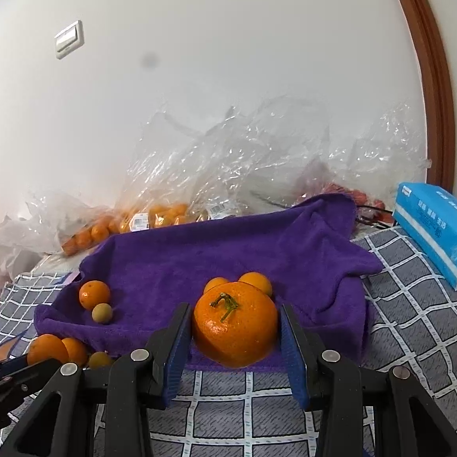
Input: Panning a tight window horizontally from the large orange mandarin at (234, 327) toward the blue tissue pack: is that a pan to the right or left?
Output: Right
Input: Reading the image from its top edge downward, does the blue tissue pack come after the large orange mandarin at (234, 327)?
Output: No
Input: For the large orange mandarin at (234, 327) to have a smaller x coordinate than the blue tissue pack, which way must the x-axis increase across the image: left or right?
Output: Right
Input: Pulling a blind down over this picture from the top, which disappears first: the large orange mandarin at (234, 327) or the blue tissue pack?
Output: The blue tissue pack
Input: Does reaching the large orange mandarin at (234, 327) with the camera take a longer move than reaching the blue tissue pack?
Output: No
